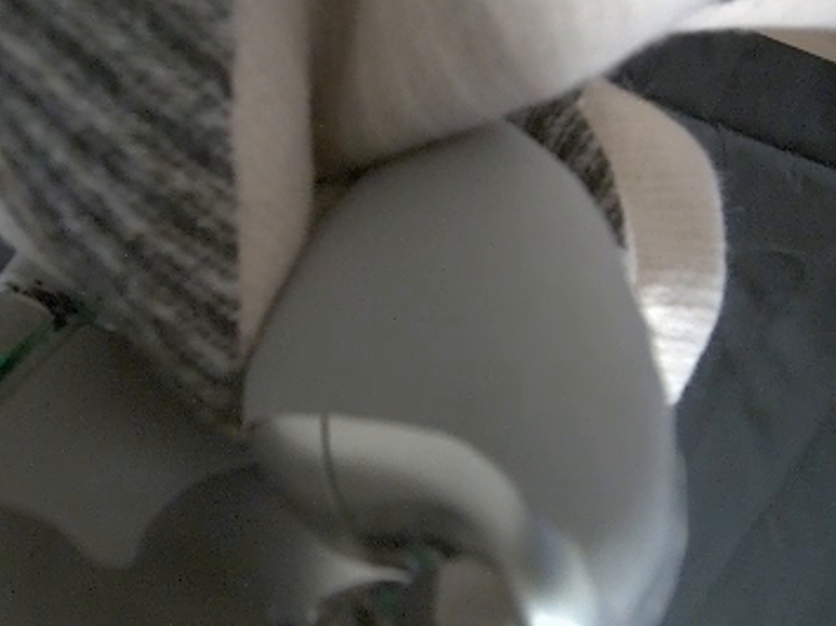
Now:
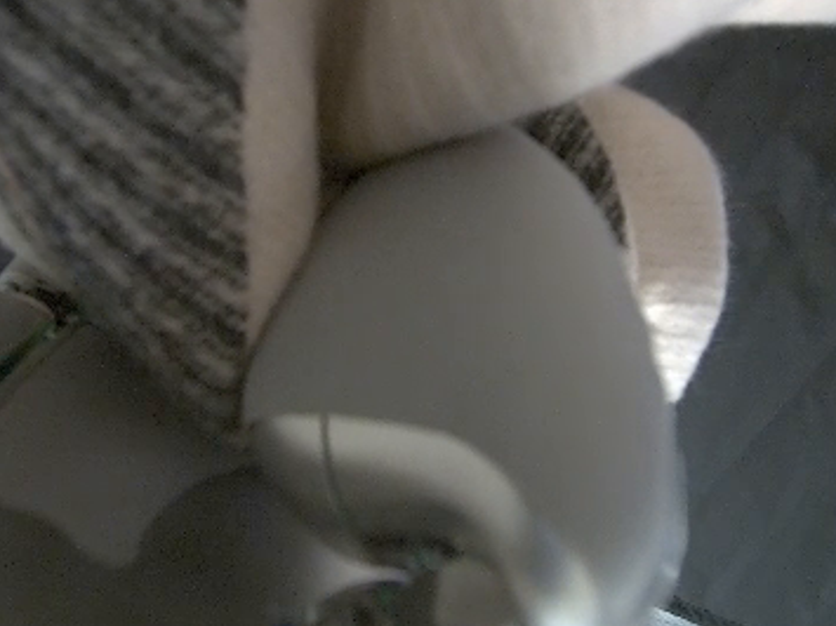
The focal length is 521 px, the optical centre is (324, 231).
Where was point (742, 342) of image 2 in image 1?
[702, 463]
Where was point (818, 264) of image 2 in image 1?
[763, 386]
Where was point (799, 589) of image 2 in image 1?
out of view
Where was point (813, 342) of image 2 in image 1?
[769, 462]
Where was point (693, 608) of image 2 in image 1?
out of view
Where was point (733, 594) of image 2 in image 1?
out of view
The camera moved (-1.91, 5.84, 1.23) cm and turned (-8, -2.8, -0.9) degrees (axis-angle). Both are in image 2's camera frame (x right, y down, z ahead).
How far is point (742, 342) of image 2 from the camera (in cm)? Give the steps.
Match in image 1: (702, 463)
Lens distortion: small, but non-square pixels can throw off triangulation
Estimated depth ≈ 66.6 cm
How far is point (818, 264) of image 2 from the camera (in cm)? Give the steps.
Match in image 1: (763, 386)
Lens distortion: small, but non-square pixels can throw off triangulation
Estimated depth ≈ 61.8 cm
